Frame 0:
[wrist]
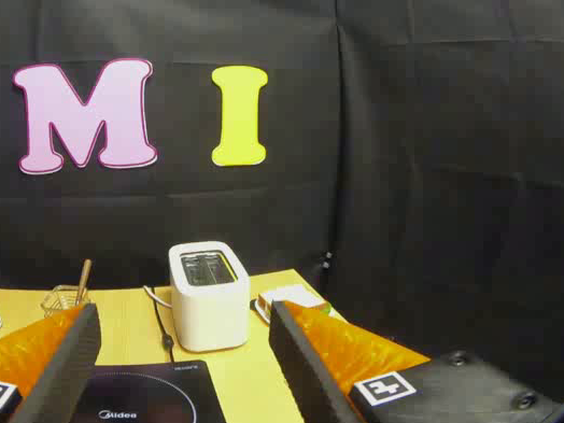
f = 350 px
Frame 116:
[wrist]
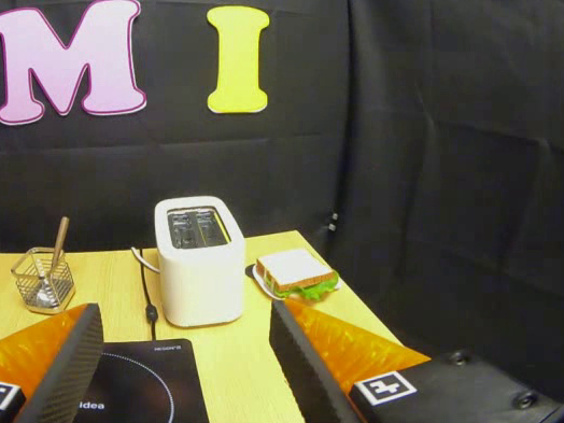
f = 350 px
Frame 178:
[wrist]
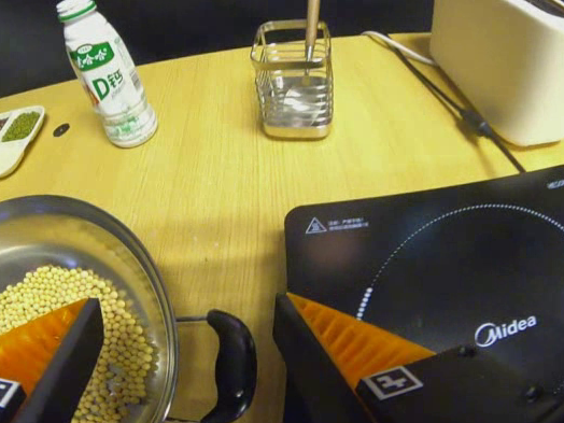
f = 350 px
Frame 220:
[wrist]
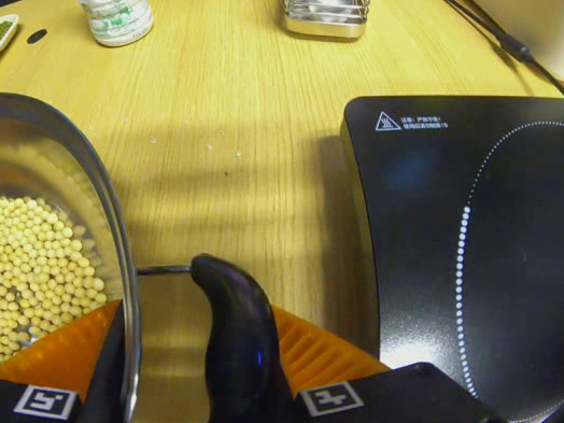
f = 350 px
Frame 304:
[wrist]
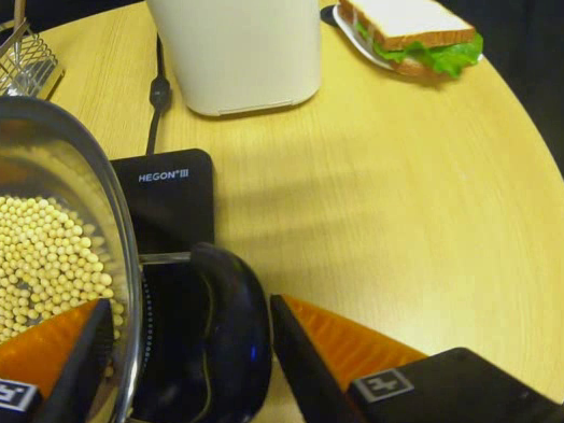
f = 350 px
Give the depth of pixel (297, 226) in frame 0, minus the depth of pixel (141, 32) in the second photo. 51.4cm.
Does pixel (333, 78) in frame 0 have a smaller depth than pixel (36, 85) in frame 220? Nope.
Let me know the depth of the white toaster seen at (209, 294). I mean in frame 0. 55.5cm.
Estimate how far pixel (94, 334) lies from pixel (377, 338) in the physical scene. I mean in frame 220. 11.0cm.
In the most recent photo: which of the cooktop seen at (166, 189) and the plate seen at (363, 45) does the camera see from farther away The plate.
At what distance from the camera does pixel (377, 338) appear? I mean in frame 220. 13.4cm.
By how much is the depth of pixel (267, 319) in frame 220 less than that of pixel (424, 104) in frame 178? 26.8cm.
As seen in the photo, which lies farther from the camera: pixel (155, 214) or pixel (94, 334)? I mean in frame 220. Pixel (155, 214).
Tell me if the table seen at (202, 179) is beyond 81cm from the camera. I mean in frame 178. Nope.
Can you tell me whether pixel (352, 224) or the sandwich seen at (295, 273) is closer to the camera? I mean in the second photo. The sandwich seen at (295, 273).
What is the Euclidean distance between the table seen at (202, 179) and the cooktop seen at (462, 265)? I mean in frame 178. 25.9cm.
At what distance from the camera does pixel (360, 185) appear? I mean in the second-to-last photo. 16.3cm.
